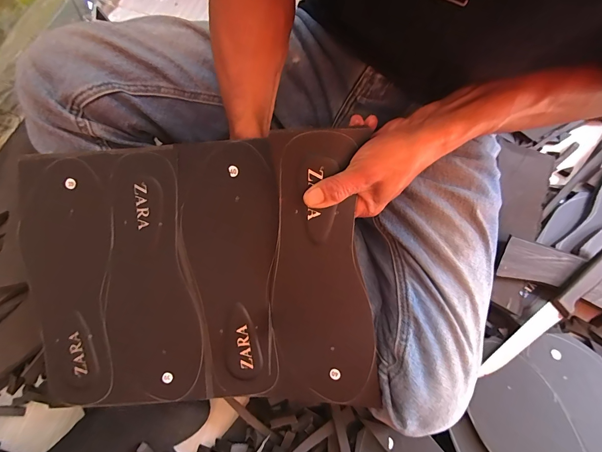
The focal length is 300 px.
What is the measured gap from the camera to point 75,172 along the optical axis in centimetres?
31.3

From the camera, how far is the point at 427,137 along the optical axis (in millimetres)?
246

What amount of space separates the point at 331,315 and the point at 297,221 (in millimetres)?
97

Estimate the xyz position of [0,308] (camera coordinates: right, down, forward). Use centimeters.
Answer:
(-37.3, 10.3, 38.2)

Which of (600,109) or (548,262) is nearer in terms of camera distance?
(600,109)

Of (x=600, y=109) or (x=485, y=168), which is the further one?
(x=485, y=168)

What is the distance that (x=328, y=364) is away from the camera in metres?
0.294

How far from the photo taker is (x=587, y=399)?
335 mm

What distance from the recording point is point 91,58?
1.013 ft

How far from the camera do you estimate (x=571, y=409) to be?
32.6cm

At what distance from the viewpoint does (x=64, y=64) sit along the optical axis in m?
0.300

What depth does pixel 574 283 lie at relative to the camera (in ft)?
1.224

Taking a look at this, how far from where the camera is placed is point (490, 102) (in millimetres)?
253

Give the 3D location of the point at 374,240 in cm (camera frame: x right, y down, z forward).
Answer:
(8.6, 1.8, 35.4)

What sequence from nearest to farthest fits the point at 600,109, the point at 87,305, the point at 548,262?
1. the point at 600,109
2. the point at 87,305
3. the point at 548,262

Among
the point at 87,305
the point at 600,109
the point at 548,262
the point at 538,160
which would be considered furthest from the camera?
the point at 538,160

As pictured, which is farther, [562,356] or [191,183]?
[562,356]

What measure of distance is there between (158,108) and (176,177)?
0.332 feet

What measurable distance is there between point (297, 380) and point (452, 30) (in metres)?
0.370

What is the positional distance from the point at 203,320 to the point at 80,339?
0.132 metres

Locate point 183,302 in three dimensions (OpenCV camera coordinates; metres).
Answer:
(-0.121, 0.079, 0.312)

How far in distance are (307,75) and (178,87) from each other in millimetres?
150

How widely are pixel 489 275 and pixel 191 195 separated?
321 millimetres
